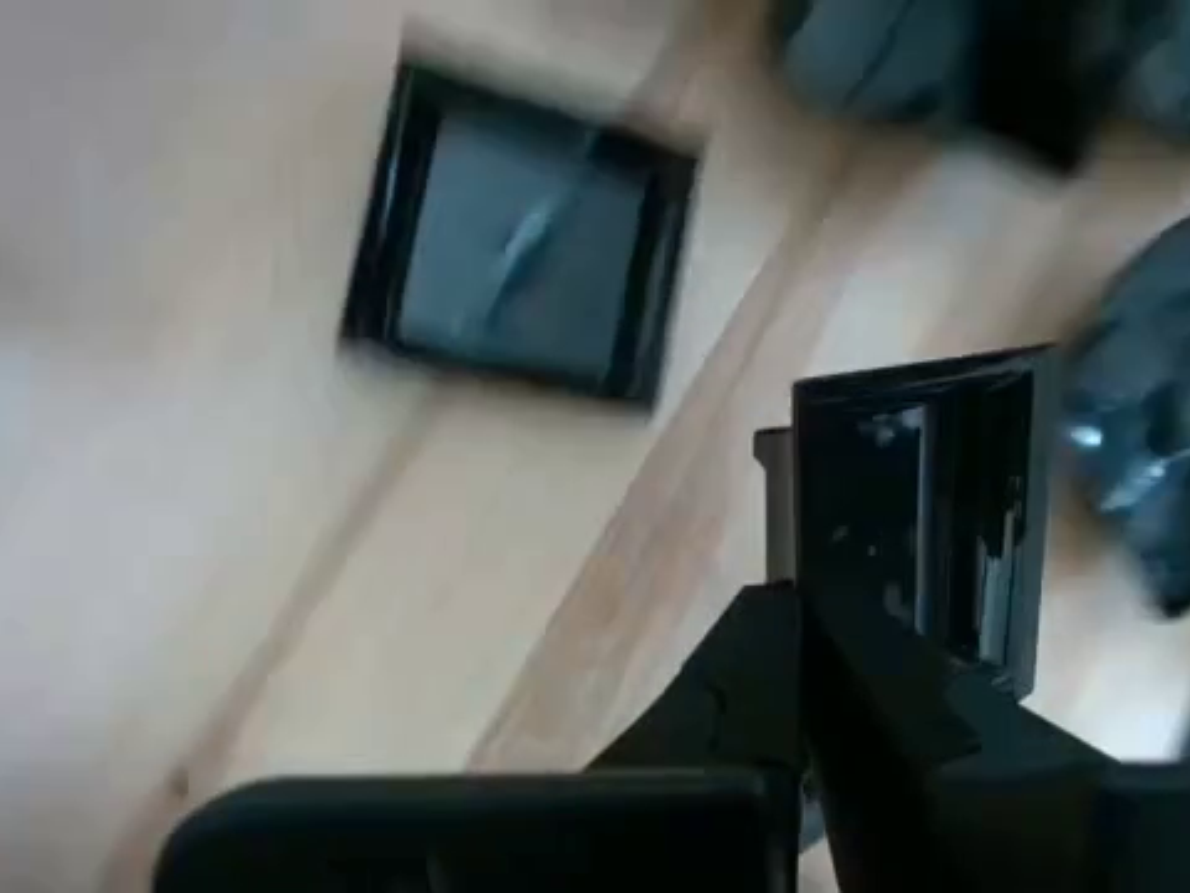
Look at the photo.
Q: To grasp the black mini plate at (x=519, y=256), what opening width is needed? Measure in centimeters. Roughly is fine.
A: Approximately 6cm.
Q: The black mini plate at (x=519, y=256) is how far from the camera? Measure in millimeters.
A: Approximately 168mm.
